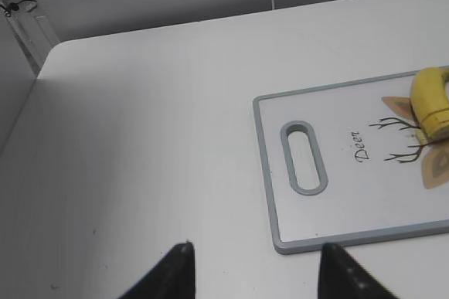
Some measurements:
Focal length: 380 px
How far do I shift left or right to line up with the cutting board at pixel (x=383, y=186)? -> Close to 0.133 meters to the right.
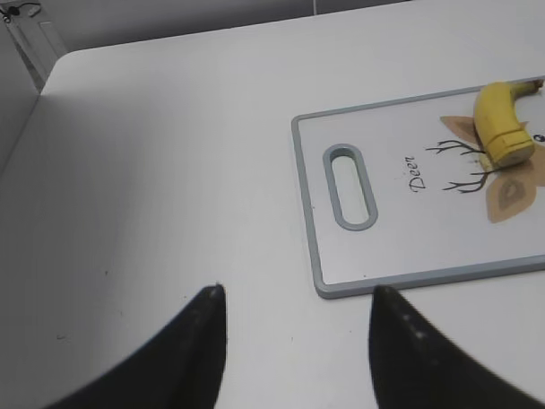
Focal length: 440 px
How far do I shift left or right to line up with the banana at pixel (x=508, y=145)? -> Close to 0.193 meters to the right.
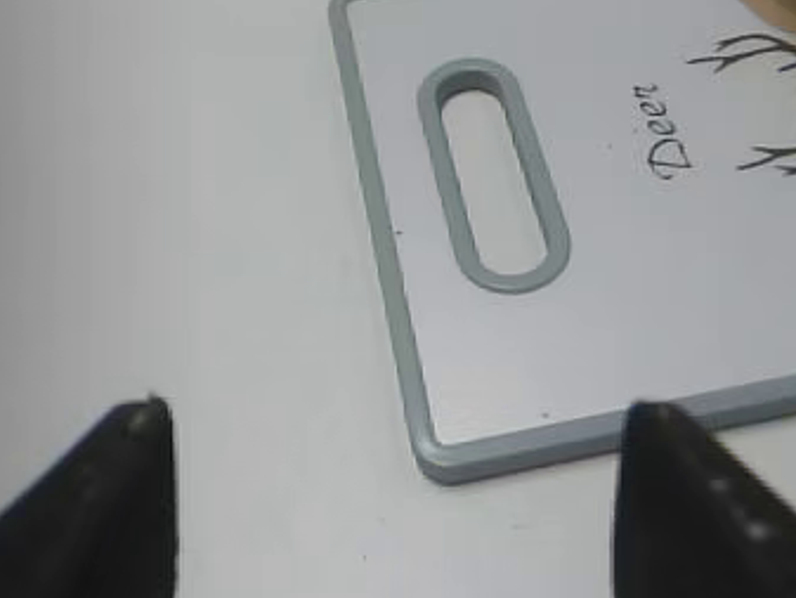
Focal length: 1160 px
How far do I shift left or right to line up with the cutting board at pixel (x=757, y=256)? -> Close to 0.124 meters to the right.
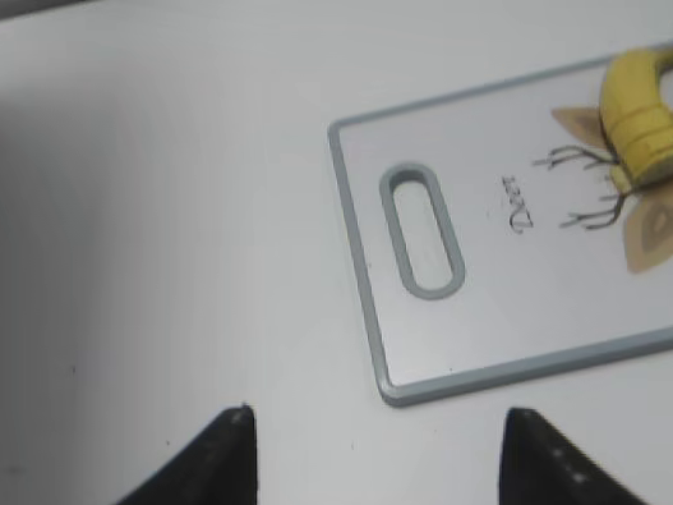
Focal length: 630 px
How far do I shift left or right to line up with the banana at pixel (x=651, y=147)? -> Close to 0.170 meters to the right.
